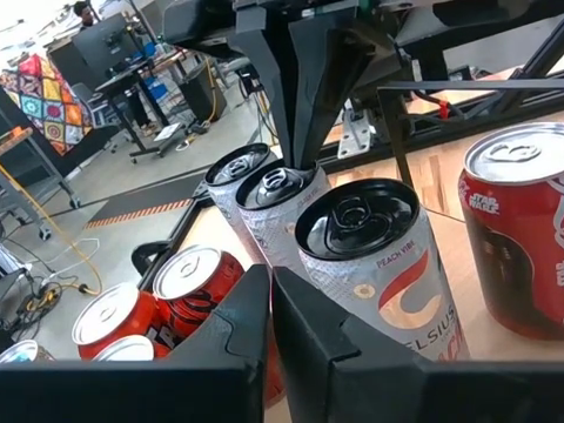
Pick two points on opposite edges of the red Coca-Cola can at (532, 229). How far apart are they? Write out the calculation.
Actual size ≈ 12.9 cm
Edges: (532, 123), (532, 337)
Apparent size = 337 − 123 = 214 px
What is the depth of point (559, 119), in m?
0.453
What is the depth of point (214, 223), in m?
0.658
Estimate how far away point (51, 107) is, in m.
5.212
